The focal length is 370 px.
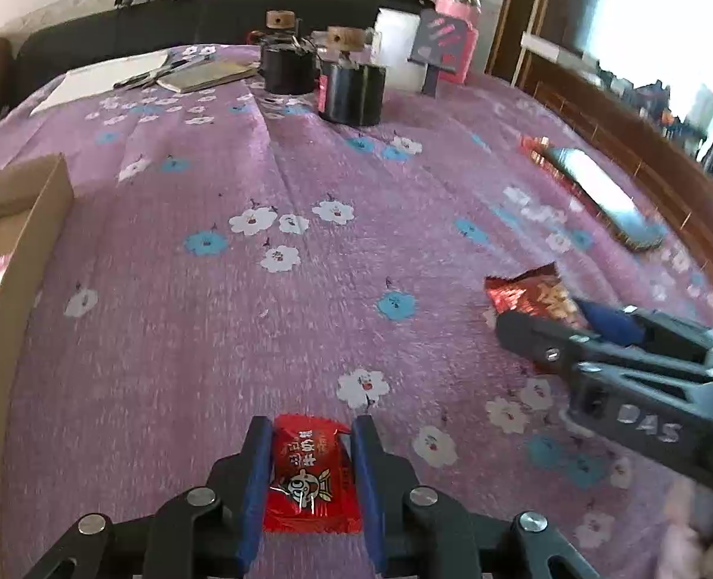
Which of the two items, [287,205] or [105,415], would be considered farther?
[287,205]

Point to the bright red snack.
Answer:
[310, 486]

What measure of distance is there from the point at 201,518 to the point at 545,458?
0.142 meters

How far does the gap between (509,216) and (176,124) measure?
0.289 m

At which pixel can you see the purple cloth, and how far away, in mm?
(221, 322), 154 mm

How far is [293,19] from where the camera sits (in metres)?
0.372

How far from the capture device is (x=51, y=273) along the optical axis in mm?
151

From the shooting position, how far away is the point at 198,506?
62mm

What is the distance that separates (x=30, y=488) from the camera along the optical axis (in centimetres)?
8.2

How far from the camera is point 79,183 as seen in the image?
0.207 meters

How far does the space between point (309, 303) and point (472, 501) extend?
11.2 cm

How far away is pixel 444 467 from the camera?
0.127 metres

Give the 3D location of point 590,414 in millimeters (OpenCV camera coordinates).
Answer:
(75, 36, 94)

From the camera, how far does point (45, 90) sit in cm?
37.4

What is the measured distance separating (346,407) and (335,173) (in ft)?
0.555

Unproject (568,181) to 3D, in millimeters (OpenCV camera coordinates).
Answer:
(224, -118, 329)

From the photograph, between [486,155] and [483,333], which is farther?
[486,155]

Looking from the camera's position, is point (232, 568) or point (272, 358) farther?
point (272, 358)

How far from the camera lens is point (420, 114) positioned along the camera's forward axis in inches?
14.00
